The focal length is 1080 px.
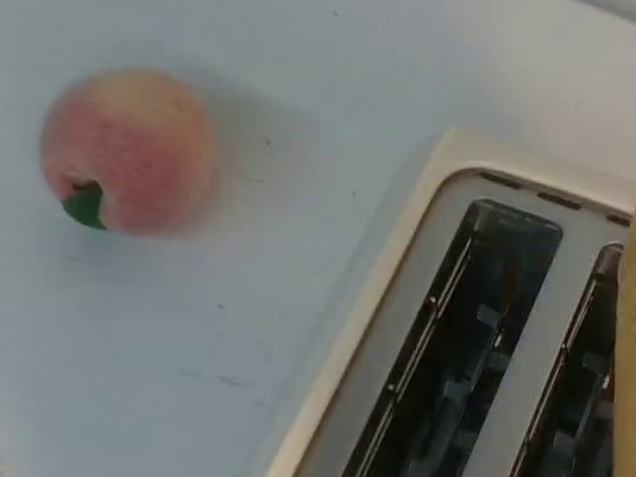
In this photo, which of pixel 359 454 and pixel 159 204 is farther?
pixel 159 204

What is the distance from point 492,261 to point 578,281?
0.026 m

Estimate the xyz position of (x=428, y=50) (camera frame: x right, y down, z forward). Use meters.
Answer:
(0.060, -0.102, 0.587)

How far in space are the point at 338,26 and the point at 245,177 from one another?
4.36 inches

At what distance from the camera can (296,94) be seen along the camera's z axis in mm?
577

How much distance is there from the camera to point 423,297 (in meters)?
0.312

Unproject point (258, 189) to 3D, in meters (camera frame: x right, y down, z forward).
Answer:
(-0.030, -0.024, 0.546)

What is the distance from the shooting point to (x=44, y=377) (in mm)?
498

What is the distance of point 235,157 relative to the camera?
55.8cm

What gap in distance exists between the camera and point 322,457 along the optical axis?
28.9 centimetres

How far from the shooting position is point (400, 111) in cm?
56.6

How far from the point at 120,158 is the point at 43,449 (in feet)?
0.434

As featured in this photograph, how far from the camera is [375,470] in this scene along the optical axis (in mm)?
290

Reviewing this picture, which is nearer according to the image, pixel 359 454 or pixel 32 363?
pixel 359 454

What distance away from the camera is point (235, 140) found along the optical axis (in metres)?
0.564

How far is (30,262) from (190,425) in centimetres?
12.1

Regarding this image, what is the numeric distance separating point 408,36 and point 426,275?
1.001 feet

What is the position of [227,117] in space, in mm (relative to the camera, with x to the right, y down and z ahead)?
(-47, -64, 572)

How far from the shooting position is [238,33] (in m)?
0.603

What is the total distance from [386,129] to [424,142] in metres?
0.022

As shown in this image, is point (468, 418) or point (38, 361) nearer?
point (468, 418)

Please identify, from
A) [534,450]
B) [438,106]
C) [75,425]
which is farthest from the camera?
[438,106]

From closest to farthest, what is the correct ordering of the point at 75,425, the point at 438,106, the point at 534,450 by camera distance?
the point at 534,450, the point at 75,425, the point at 438,106
